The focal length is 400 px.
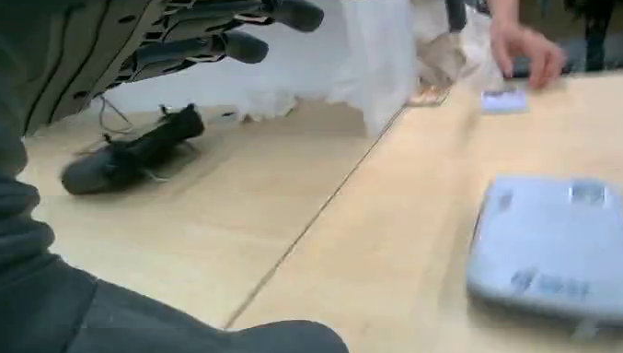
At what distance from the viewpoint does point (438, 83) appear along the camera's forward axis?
59.1 cm

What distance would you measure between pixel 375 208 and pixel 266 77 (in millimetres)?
452

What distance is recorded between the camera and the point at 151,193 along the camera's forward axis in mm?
506

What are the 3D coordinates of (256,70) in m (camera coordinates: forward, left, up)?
(0.732, 0.101, 0.195)

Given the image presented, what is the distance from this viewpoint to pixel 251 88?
75.2cm

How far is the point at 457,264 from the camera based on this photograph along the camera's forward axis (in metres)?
0.270

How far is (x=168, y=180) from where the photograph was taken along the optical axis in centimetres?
53.0

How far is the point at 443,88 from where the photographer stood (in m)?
0.575

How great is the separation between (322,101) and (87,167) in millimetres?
363

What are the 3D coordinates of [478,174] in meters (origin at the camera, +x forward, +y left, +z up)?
(0.357, -0.152, 0.002)

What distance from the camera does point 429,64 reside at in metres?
0.596

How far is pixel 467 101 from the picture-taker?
51.0cm
